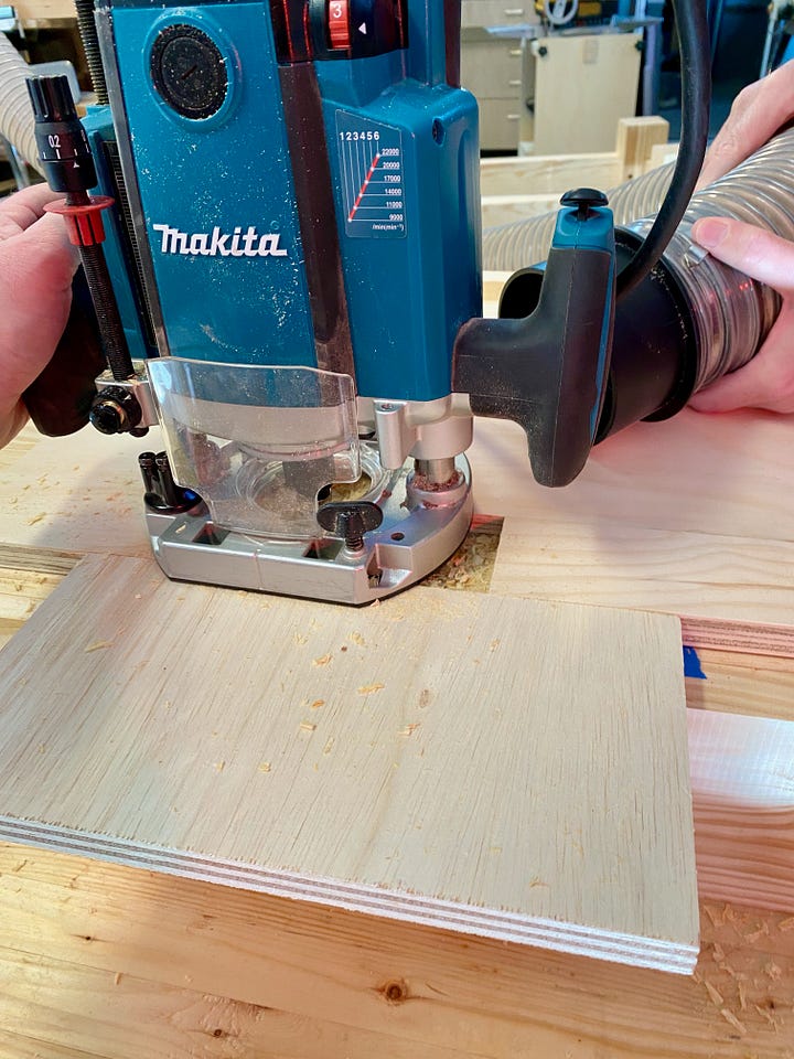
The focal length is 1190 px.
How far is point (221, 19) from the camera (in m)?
0.514
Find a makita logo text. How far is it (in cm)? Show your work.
Location: (220, 243)
Edges: (160, 239), (286, 250)
Apparent size = sqrt((286 - 160)^2 + (250 - 239)^2) = 126 px
Real size ≈ 5.8 cm
Depth = focal length * real size / apparent size = 1190 * 5.8 / 126 = 54.8 cm
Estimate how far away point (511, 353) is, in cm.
55.9
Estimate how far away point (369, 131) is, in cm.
52.2
